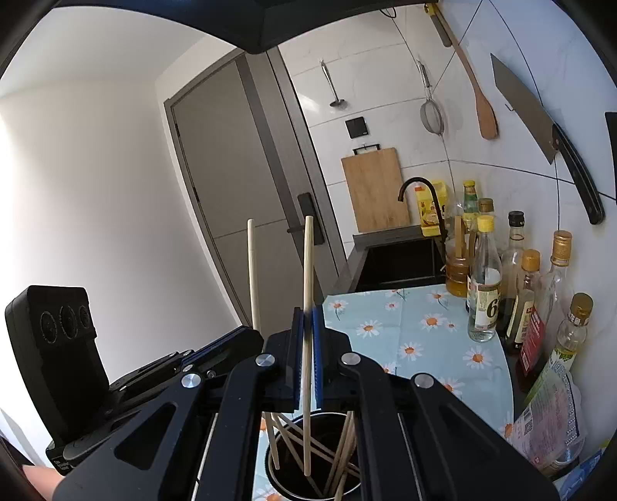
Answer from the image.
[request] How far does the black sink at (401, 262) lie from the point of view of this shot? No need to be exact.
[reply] 102 centimetres.
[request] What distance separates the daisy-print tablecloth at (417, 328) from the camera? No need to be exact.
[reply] 48 centimetres.
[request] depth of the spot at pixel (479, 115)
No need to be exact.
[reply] 35 centimetres.
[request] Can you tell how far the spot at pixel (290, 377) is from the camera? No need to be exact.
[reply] 7 centimetres.
